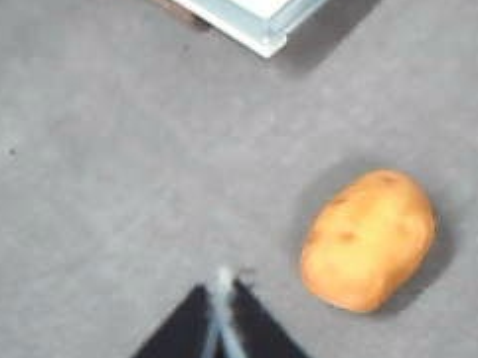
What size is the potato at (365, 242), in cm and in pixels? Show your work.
Physical size ≈ 8.5 cm
Opposite edges: (315, 293), (420, 188)
Apparent size = sqrt((420 - 315)^2 + (293 - 188)^2) = 148 px
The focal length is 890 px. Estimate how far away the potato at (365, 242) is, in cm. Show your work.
Depth = focal length * physical size / apparent size = 890 * 8.5 / 148 = 51.1 cm
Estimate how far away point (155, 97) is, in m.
0.62
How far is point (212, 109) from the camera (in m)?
0.61
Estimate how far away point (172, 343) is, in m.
0.11
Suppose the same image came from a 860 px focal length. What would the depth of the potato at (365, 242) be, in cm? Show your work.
Depth = focal length * physical size / apparent size = 860 * 8.5 / 148 = 49.4 cm
